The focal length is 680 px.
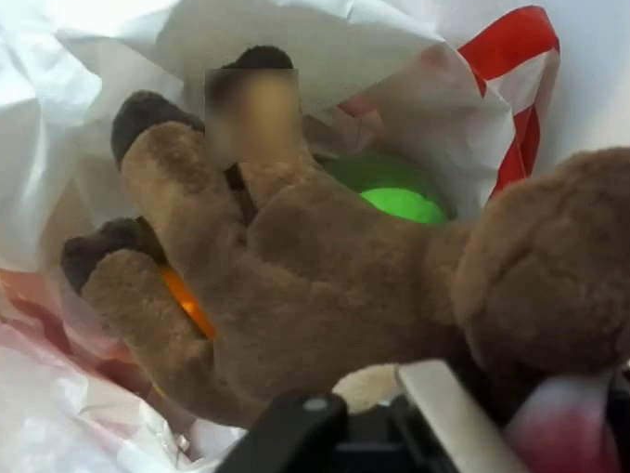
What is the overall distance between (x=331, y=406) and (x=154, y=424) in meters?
0.273

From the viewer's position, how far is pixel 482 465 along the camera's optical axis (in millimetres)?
94

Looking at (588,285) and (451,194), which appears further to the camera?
(451,194)

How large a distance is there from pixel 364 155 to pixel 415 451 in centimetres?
20.8

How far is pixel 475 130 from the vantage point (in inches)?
10.94

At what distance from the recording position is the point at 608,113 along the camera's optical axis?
1.208ft

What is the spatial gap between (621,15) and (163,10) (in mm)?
244

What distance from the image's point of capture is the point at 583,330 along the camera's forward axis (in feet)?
0.359

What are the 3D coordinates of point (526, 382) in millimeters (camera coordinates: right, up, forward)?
(39, -27, 120)

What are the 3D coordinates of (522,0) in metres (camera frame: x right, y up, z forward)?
(0.093, 0.105, 0.301)

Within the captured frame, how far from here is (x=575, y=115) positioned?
1.211 feet

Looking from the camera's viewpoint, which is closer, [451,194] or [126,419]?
[451,194]

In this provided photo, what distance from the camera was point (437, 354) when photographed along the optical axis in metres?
0.148

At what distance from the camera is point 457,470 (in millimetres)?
95

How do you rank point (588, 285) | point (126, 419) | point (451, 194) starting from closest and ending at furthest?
point (588, 285), point (451, 194), point (126, 419)

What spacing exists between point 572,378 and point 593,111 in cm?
29.2

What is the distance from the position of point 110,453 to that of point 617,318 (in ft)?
1.064

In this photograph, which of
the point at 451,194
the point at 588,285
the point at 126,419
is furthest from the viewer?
the point at 126,419

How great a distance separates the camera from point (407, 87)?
0.904ft

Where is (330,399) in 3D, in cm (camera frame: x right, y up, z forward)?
(0.3, -3.0, 12.3)

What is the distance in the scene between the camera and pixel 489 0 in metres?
0.296
